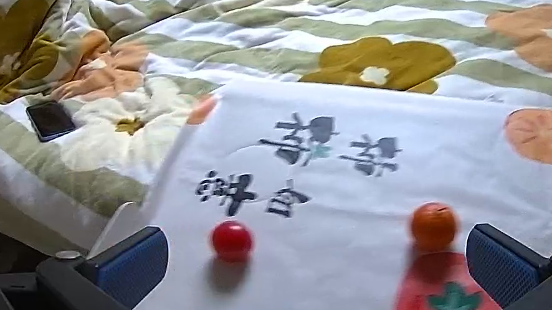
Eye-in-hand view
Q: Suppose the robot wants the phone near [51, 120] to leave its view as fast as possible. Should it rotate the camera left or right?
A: Right
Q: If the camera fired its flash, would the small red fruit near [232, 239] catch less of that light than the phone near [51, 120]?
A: No
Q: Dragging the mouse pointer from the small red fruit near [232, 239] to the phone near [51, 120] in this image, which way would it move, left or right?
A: Left
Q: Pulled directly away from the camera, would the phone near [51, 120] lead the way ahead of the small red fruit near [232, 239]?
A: Yes
